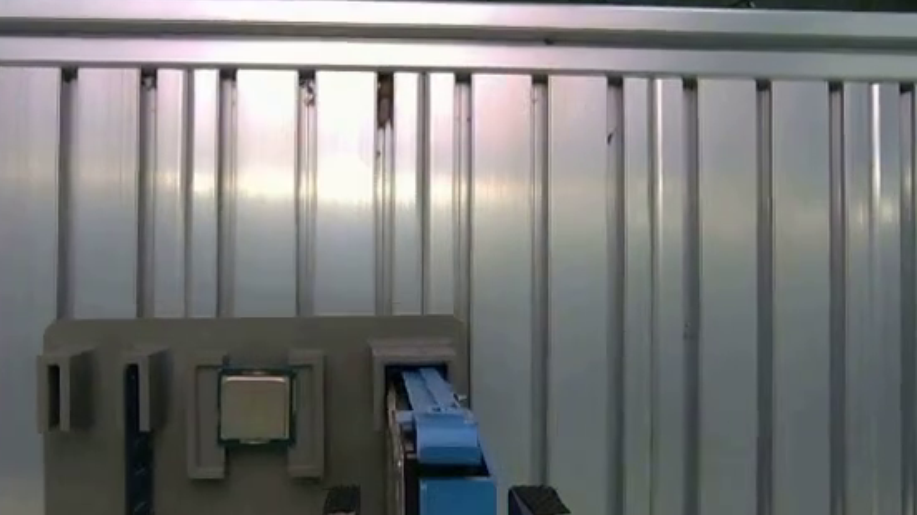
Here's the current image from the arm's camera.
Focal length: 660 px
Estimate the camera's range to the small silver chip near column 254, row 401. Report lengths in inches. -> That's 12.2 in.
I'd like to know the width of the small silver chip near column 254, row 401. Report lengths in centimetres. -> Somewhere near 3.3 cm.
